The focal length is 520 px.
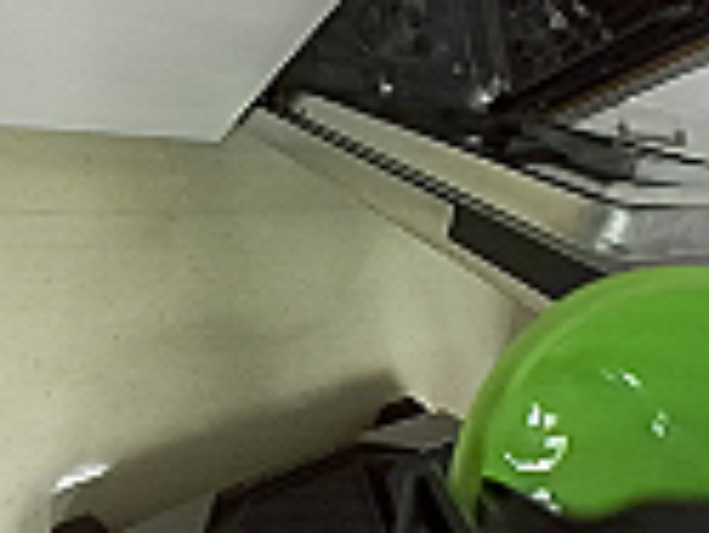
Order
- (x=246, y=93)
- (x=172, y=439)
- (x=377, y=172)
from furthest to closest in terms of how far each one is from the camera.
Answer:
1. (x=172, y=439)
2. (x=246, y=93)
3. (x=377, y=172)

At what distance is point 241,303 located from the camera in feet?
3.12

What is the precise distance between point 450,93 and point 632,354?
0.98 meters

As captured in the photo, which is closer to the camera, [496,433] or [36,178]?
[496,433]

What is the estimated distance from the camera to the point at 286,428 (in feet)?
3.13

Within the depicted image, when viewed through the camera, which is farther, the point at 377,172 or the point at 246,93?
the point at 246,93

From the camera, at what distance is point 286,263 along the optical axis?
39.93 inches

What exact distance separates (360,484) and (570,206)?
22.32 inches

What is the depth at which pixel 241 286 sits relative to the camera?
95.6 cm

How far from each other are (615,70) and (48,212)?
0.96 metres

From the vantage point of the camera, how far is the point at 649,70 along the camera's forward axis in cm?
83.3

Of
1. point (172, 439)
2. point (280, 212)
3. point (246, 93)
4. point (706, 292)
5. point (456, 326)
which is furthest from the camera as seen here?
point (456, 326)

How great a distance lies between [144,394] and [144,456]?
3.85 inches

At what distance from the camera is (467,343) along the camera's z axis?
1.24 m

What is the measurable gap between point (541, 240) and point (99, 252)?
2.407 ft

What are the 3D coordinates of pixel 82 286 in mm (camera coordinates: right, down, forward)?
(-434, 32, 823)

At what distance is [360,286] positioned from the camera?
1.10m

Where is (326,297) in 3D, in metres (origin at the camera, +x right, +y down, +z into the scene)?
(-0.058, 0.064, 1.050)

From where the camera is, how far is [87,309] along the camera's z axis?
82.3 centimetres

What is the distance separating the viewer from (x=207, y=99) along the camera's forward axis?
0.71 meters

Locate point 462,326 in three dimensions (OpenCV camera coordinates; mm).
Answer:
(259, 144, 1239)

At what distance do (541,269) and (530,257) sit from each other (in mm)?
12

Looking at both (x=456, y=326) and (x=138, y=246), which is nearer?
(x=138, y=246)
